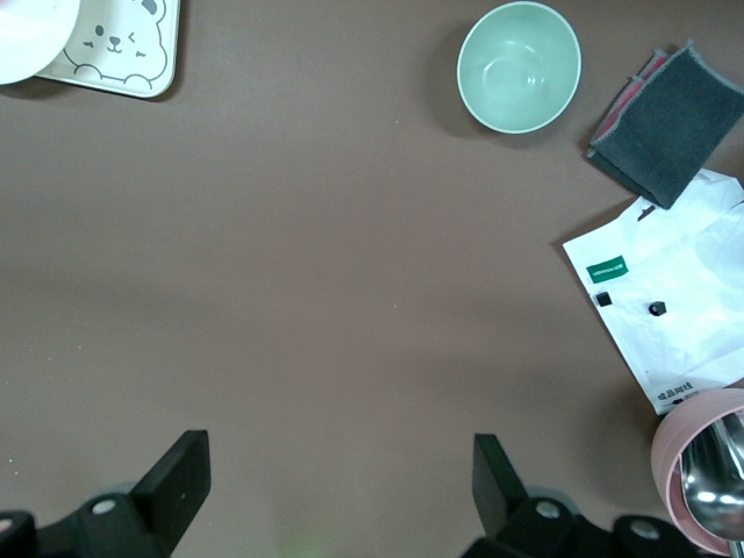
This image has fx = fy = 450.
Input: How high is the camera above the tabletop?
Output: 53.1 centimetres
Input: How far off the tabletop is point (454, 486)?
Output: 0.0 centimetres
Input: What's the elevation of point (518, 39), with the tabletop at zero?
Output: 1.5 centimetres
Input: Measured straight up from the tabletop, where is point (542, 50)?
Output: 1.9 centimetres
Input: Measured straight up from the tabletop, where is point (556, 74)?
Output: 2.7 centimetres
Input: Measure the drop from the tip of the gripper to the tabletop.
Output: 38.6 centimetres
